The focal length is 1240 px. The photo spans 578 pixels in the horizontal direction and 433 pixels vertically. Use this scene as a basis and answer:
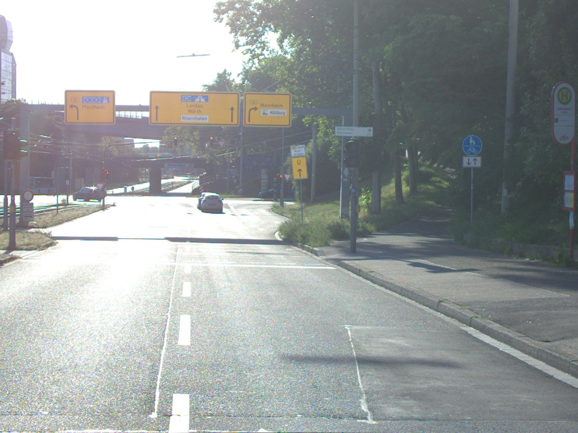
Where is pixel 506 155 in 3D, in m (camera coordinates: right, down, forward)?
(7.51, -2.10, 42.82)

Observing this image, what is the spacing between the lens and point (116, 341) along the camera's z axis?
12.4 m

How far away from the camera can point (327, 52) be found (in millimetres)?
69136

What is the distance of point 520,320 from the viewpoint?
1478 cm

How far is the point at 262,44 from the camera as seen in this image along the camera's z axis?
63.6 m

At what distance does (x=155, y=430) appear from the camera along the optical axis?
7.92 m

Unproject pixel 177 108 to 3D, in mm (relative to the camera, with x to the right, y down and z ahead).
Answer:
(-5546, -5359, 61759)

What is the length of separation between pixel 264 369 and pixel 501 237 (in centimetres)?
2095

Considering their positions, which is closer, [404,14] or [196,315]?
[196,315]

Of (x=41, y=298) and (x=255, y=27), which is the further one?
(x=255, y=27)

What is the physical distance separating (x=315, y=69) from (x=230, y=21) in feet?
45.5

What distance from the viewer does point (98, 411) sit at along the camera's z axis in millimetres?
8522

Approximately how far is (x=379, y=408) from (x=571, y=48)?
67.8ft

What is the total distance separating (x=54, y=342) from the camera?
12.2 m

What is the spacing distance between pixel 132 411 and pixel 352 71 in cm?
6512

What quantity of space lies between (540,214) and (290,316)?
68.6 feet

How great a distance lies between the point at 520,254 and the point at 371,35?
3561cm

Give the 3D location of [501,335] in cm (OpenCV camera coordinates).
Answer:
(239, 133, 1397)

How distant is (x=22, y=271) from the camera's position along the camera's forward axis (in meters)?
22.8

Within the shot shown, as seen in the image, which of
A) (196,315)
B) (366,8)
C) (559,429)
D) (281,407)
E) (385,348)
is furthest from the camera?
(366,8)

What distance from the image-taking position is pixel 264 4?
62.9 m

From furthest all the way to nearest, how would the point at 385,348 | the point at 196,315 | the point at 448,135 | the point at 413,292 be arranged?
the point at 448,135
the point at 413,292
the point at 196,315
the point at 385,348

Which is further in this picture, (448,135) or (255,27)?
(255,27)
